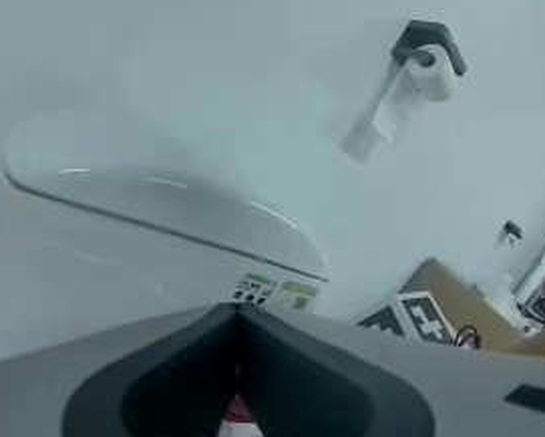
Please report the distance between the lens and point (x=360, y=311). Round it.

1.21 m

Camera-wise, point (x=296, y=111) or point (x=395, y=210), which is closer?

point (x=296, y=111)

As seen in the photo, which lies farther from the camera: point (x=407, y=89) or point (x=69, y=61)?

point (x=407, y=89)

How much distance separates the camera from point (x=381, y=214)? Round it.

0.91 m

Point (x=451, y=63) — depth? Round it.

0.59 m

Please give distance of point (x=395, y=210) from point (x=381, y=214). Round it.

0.06 m

